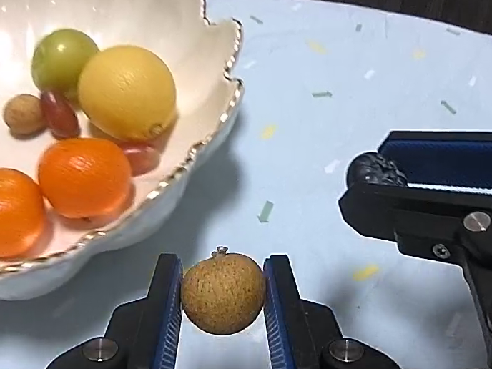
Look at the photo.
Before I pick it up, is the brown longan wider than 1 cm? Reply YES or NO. YES.
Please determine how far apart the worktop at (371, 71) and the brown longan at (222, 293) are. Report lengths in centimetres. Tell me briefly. Around 27.9 cm.
